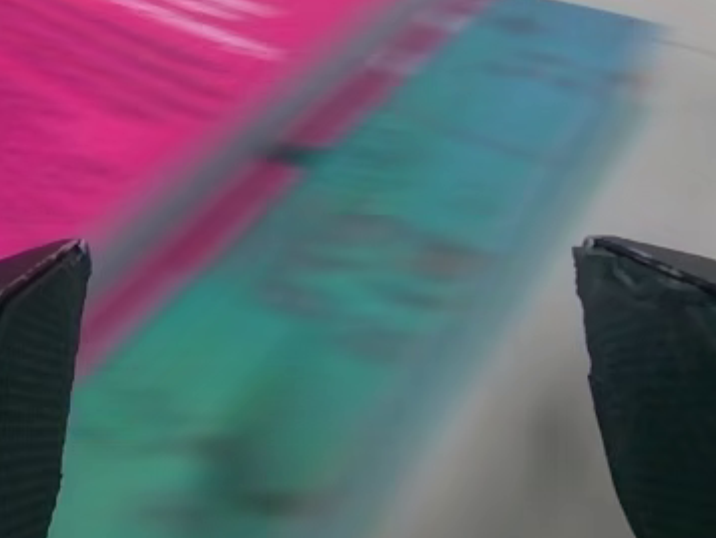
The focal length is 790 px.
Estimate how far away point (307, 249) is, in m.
0.195
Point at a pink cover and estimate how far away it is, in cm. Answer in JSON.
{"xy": [15, 111], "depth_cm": 21.9}
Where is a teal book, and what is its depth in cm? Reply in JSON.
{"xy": [241, 438], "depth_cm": 15.6}
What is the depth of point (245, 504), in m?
0.145
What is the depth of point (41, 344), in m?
0.084
